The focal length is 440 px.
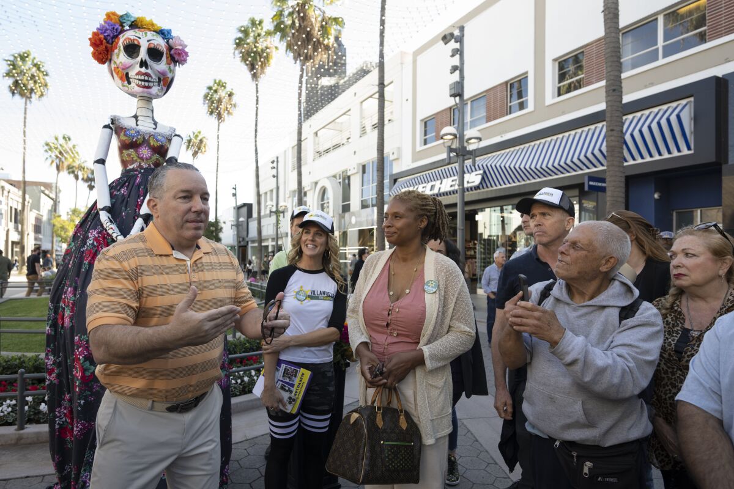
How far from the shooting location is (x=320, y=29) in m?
20.0

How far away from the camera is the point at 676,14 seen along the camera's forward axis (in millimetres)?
11078

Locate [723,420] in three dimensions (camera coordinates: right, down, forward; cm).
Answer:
(113, 56, 141)

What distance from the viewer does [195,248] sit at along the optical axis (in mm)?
2148

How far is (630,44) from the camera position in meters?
12.1

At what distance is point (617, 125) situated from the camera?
8195mm

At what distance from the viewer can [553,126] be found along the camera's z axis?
1378 centimetres

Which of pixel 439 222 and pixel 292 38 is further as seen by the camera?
pixel 292 38

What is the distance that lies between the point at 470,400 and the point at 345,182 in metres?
24.1

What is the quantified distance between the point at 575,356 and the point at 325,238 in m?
1.92

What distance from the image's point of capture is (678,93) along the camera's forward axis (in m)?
10.6

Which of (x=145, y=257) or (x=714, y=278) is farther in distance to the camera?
(x=714, y=278)

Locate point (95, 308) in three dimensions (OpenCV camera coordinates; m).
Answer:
(-1.02, 0.24, 1.68)

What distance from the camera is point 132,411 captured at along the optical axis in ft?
6.12

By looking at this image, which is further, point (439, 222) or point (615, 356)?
point (439, 222)

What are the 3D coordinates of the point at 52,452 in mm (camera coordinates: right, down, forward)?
(-1954, 1292, 2766)

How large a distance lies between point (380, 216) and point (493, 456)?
11610mm

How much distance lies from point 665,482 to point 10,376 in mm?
4889

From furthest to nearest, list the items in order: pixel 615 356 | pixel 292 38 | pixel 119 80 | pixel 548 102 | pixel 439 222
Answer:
pixel 292 38 > pixel 548 102 > pixel 119 80 > pixel 439 222 > pixel 615 356

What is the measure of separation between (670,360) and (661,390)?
0.16m

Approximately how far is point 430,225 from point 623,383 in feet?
4.44

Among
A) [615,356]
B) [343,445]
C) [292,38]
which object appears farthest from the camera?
[292,38]

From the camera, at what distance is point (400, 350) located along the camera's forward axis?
2.45 metres
